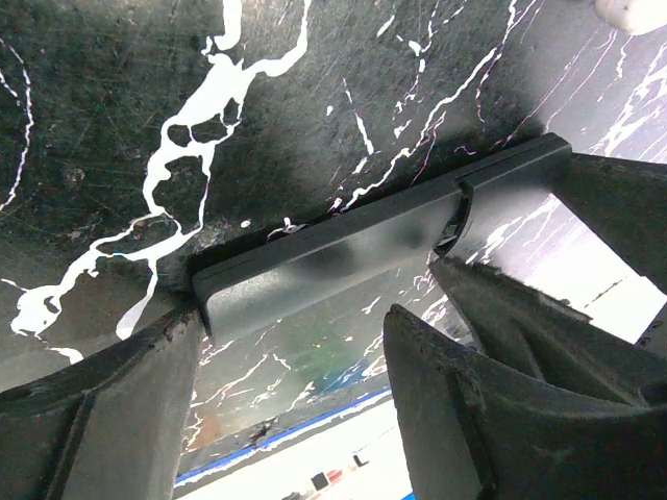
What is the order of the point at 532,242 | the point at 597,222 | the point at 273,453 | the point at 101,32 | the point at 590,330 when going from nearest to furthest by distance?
the point at 101,32
the point at 590,330
the point at 597,222
the point at 532,242
the point at 273,453

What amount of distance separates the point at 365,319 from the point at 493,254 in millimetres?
94

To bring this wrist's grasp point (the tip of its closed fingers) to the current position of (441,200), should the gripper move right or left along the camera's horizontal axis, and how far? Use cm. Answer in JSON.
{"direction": "right", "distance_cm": 5.1}

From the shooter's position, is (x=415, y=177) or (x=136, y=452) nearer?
(x=136, y=452)

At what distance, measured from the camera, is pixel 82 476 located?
6.7 centimetres

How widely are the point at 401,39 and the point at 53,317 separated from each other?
111 mm

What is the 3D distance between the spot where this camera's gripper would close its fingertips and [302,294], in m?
0.009

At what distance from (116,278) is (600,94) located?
7.45 inches

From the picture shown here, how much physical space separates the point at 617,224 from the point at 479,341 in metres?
0.078

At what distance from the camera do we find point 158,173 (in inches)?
3.77

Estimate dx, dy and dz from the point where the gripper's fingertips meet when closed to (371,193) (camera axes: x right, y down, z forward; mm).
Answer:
(27, -38, 1)

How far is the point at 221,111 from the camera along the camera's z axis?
9.2 centimetres

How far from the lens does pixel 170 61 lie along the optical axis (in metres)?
0.078

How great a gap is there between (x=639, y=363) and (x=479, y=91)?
8.6 cm

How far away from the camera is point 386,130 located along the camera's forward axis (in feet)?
0.418

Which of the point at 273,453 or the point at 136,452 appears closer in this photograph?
the point at 136,452

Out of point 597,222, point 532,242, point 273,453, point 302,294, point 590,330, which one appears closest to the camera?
point 590,330

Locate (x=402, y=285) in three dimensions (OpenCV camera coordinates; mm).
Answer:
(35, 19, 238)

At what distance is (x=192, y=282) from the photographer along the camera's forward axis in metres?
0.134

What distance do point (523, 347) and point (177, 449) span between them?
11.3cm

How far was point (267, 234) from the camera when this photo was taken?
0.136 meters

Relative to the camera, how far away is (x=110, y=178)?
0.295 ft

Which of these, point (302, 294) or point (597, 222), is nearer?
point (302, 294)

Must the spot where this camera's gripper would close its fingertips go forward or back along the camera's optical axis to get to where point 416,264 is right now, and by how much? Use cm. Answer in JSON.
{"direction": "forward", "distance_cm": 7.5}

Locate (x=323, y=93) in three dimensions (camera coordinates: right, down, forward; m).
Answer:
(-0.002, -0.036, 0.104)

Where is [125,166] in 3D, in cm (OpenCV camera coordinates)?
(-4.3, -1.7, 8.9)

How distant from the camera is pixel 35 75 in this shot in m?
0.067
